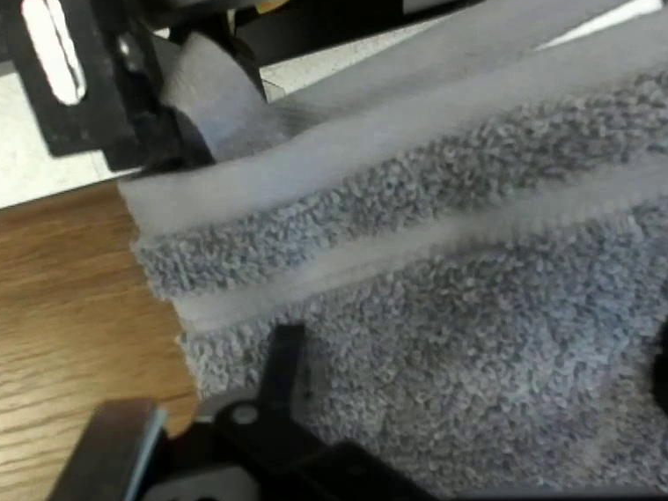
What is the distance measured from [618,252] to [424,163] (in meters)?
0.045

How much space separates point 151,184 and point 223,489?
6.3cm

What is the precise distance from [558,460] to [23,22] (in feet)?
0.444

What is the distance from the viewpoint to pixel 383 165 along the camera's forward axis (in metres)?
0.136

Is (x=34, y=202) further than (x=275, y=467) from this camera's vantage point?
Yes

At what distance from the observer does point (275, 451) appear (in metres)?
0.101

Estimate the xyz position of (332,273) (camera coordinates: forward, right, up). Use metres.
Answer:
(0.141, 0.000, -0.005)

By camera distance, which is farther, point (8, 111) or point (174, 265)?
point (8, 111)

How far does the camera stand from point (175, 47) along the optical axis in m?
0.139

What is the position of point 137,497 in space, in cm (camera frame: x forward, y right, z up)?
(9.4, -2.8, -3.6)

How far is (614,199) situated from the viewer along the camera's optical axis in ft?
0.428

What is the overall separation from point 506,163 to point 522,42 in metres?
0.028

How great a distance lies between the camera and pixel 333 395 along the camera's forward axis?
0.147 m

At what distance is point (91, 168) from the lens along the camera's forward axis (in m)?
0.165

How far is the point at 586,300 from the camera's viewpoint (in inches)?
5.32

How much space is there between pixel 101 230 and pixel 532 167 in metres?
0.107

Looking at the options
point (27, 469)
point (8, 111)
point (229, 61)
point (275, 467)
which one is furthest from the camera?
point (27, 469)

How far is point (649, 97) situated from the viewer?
0.125m

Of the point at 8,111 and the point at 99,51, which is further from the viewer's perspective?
the point at 8,111

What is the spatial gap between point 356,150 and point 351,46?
3.3cm

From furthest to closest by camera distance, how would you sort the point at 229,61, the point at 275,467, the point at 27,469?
the point at 27,469, the point at 229,61, the point at 275,467

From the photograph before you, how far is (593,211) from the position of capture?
5.16 inches

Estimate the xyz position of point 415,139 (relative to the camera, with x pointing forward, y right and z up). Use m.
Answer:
(0.134, 0.017, 0.023)
